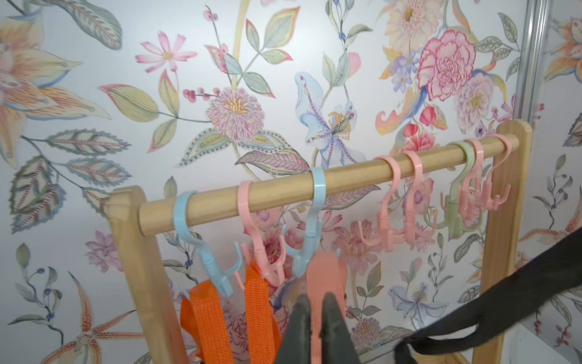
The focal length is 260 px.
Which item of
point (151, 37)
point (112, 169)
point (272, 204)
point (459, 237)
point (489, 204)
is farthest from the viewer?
point (459, 237)

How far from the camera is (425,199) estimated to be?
651mm

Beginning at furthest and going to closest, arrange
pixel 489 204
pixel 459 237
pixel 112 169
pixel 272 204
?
pixel 459 237
pixel 112 169
pixel 489 204
pixel 272 204

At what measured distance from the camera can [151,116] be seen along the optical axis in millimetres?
443

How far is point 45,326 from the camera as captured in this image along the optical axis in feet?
1.633

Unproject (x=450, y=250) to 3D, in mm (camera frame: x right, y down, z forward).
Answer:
(473, 188, 728)

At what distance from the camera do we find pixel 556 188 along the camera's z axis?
1.945 feet

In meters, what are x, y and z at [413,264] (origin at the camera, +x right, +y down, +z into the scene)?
(0.349, 0.217, 0.710)

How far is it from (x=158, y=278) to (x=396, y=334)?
0.725m

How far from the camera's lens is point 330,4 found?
0.452 meters

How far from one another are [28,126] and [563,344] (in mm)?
1237

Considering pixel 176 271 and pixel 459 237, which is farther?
pixel 459 237

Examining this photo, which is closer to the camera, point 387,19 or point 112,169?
point 112,169

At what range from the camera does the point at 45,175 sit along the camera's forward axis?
43.2 cm

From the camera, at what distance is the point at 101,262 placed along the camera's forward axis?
1.612 ft

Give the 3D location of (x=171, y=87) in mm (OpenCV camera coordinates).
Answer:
(-193, -147, 436)

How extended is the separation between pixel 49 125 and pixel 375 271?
70.8 cm

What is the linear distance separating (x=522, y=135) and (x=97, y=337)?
79.3 centimetres

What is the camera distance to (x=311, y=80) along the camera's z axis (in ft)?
1.592

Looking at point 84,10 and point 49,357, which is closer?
point 84,10

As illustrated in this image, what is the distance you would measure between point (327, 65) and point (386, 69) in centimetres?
13.9

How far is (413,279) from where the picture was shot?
28.64 inches

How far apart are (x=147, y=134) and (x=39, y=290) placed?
0.971 feet
